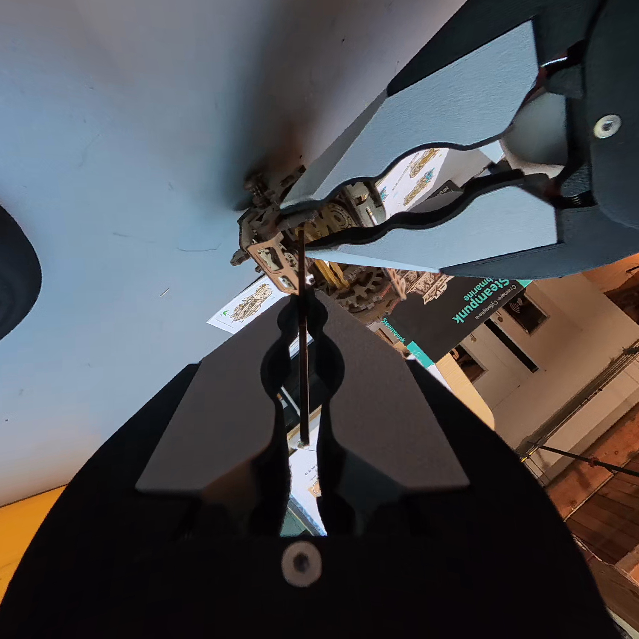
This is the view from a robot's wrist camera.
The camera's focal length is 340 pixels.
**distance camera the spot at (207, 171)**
15.1 cm

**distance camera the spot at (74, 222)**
12.5 cm

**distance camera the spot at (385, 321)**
45.4 cm

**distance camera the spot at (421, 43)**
18.9 cm

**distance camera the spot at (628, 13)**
8.8 cm

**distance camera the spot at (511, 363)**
466.2 cm

